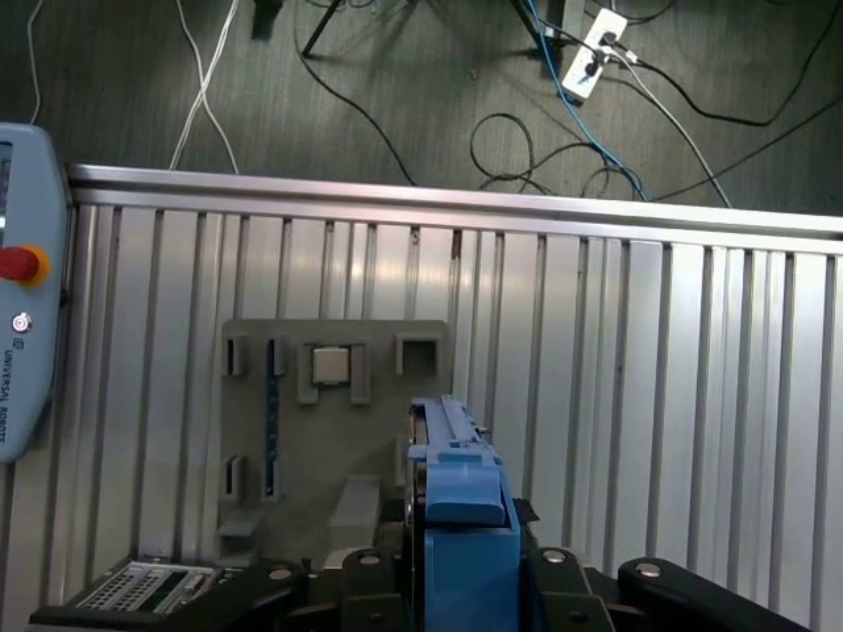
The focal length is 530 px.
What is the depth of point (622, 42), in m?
1.357
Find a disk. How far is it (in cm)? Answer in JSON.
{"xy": [460, 481], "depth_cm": 12.7}
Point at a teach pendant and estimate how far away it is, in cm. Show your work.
Location: (20, 291)
Endpoints: (34, 127), (34, 431)
Size in the image = 431 − 127 = 304 px
True size ≈ 26.7 cm
Depth = focal length × true size / size in the image = 530 × 26.7 / 304 = 46.5 cm
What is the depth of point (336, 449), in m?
0.474
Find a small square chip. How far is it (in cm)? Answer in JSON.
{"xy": [332, 365], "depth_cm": 46.8}
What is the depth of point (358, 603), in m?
0.093
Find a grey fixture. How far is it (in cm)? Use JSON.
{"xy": [283, 436], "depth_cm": 47.4}
